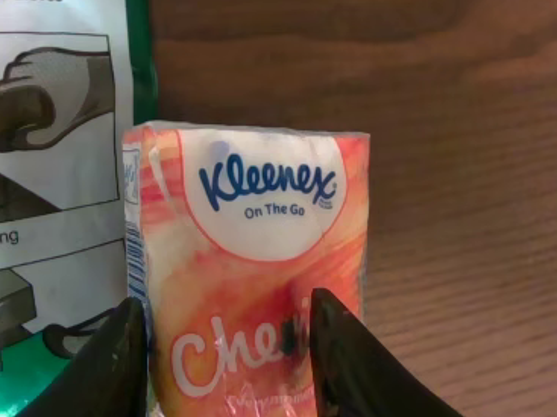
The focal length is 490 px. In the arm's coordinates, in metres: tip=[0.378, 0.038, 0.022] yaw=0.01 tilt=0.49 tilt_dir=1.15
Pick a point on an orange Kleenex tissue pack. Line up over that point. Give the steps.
Orange Kleenex tissue pack: pixel (246, 197)
Going straight down, the gripper lands at: (215, 337)
Gap right in the picture ≈ 0.004 m
Gap up in the picture ≈ 0.028 m
Picture right, in the arm's axes = (cos(yaw), sin(yaw)) = (cos(0.01), sin(0.01)) = (1.000, 0.010)
Picture up, in the arm's axes = (-sin(yaw), cos(yaw)) = (-0.010, 1.000)
Move = gap right · picture right + gap up · picture up = 0.004 · (1.000, 0.010) + 0.028 · (-0.010, 1.000) = (0.004, 0.028) m
New position = tip + move = (0.378, 0.038) + (0.004, 0.028) = (0.382, 0.066) m
Length of the move = √(0.004² + 0.028²) = 0.028 m
Lined up already (within 0.02 m)? 0.028 ≥ 0.02, so no
